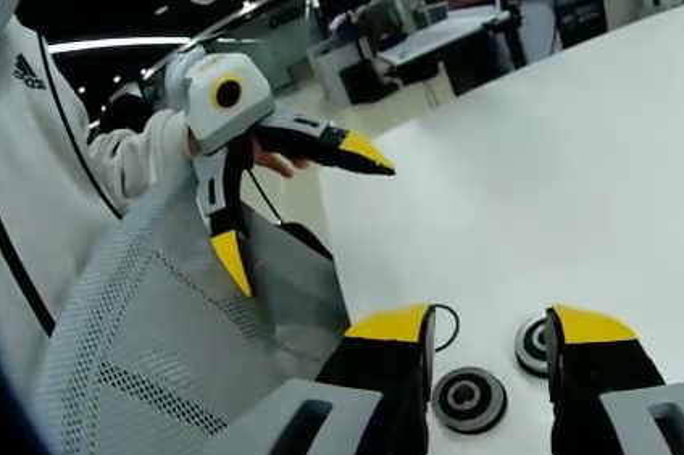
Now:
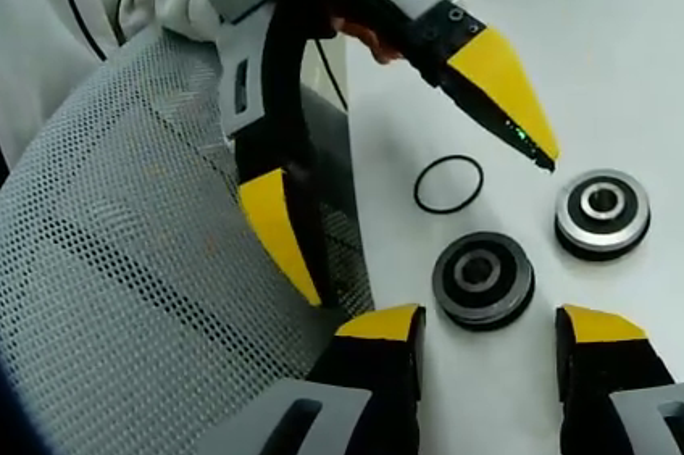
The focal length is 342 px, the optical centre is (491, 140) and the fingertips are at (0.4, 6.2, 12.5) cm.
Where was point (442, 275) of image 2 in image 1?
[438, 398]
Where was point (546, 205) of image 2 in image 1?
[510, 341]
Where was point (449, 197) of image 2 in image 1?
[435, 339]
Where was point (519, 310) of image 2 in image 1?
[497, 418]
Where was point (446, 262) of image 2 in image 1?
[440, 391]
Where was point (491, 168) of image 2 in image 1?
[464, 313]
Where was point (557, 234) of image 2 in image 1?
[522, 364]
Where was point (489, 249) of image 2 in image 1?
[470, 379]
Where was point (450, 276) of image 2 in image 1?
[444, 400]
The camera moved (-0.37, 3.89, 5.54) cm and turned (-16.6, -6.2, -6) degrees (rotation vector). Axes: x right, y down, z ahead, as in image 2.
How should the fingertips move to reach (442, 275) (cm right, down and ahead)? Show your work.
In image 1: (438, 398)
Lens distortion: too large to triangulate
Depth by eye ~ 13.4 cm
Right of the camera ~ -2.0 cm
Down from the camera ~ 5.6 cm
From the fingertips = (right, down, depth) - fingertips = (-2.0, 5.6, 13.4) - (0.4, 6.2, 12.5) = (-2.4, -0.6, 0.9) cm
Between the fingers? maybe
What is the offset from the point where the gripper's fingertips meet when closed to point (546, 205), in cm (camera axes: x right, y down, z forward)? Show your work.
In image 1: (510, 341)
Lens distortion: too large to triangulate
Depth by eye ~ 17.1 cm
Right of the camera = (x - centre x) * depth / focal length = (546 - 491) * 17.1 / 342 = 2.8 cm
Down from the camera = (y - centre y) * depth / focal length = (205 - 140) * 17.1 / 342 = 3.2 cm
From the fingertips = (right, down, depth) - fingertips = (2.8, 3.2, 17.1) - (0.4, 6.2, 12.5) = (2.4, -3.0, 4.6) cm
Between the fingers? no
